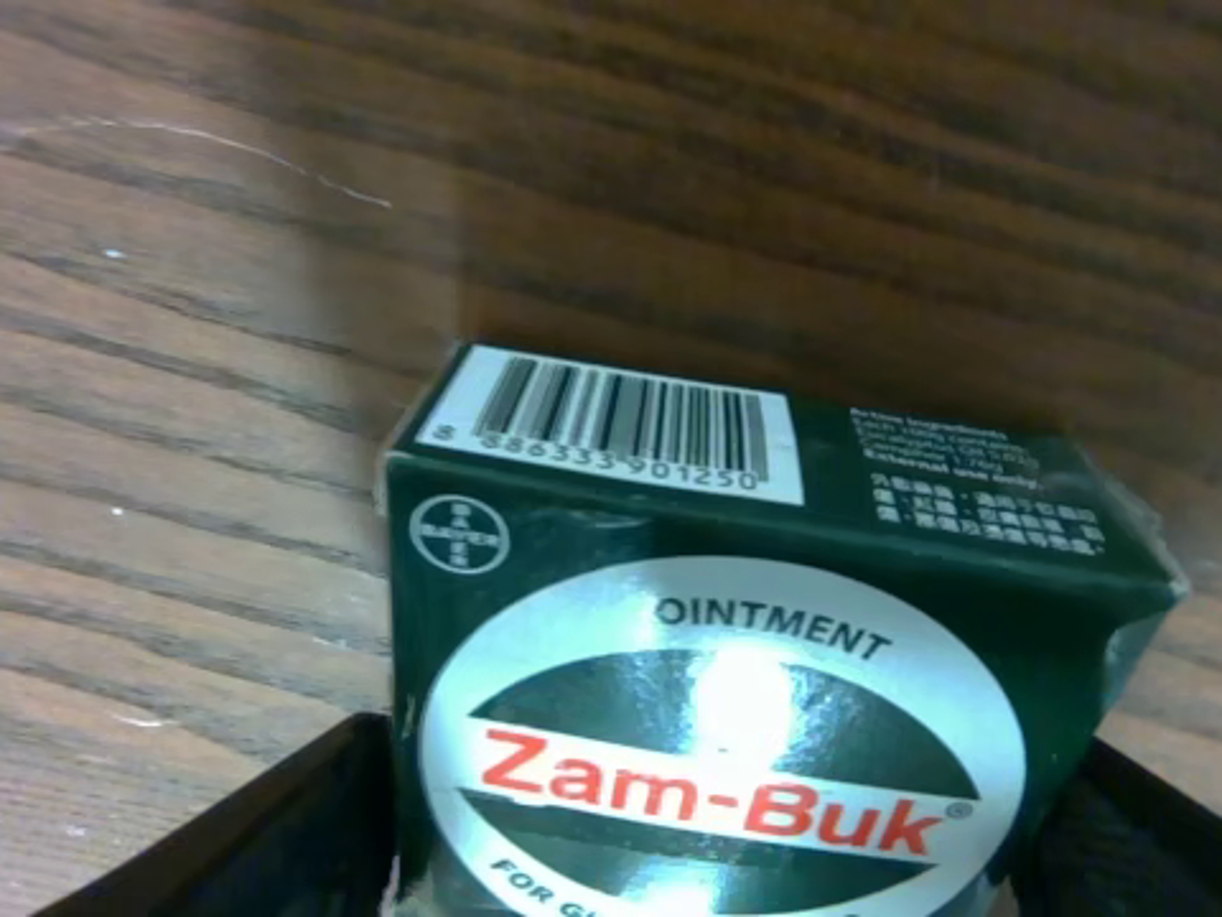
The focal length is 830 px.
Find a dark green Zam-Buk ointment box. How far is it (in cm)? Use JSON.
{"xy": [782, 610], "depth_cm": 6.4}
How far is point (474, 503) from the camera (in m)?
0.061
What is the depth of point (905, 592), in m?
0.063
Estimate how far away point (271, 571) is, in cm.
10.0
